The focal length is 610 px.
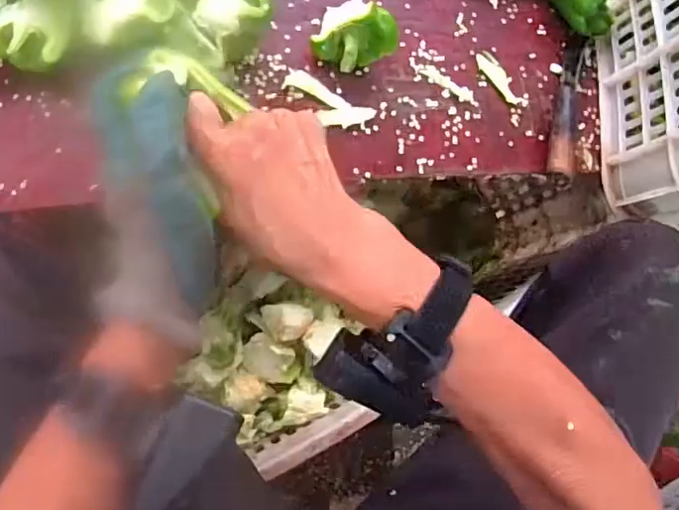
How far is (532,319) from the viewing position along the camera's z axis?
52.1 centimetres

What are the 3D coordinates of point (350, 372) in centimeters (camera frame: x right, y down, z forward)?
(0.8, 6.6, 35.0)

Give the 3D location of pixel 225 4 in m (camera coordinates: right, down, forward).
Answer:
(-0.072, -0.183, 0.417)

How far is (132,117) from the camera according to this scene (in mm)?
296

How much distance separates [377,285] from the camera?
0.314m

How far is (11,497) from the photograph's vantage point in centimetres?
27.4

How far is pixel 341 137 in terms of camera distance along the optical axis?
0.474 metres

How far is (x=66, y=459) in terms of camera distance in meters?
0.279

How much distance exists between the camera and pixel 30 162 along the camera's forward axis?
0.410 meters

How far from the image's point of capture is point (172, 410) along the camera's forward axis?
0.303 m

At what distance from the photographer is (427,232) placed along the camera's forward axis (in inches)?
30.15

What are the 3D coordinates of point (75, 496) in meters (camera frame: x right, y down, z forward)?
(-0.130, 0.128, 0.278)
